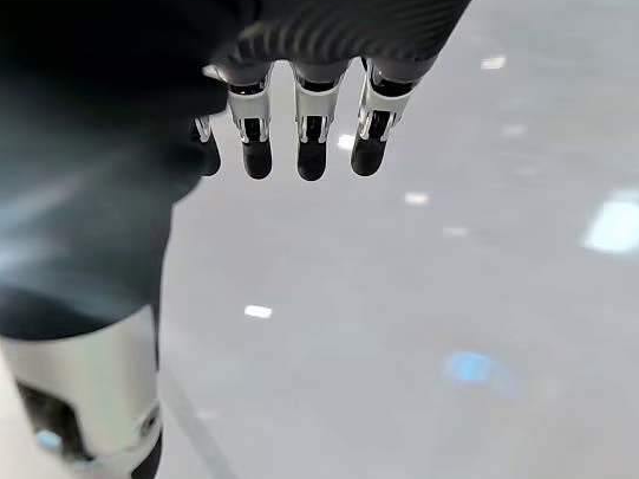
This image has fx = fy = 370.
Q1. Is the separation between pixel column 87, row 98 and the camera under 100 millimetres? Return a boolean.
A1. True

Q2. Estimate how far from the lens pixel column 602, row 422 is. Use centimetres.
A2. 35.3 centimetres, roughly.

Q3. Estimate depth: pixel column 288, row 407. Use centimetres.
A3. Depth: 46.8 centimetres.

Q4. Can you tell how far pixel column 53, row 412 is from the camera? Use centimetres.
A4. 6.1 centimetres from the camera.

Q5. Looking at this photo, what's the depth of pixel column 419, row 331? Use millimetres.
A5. Maybe 437 millimetres.

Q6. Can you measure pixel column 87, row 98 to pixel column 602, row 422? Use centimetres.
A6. Just about 45.4 centimetres.

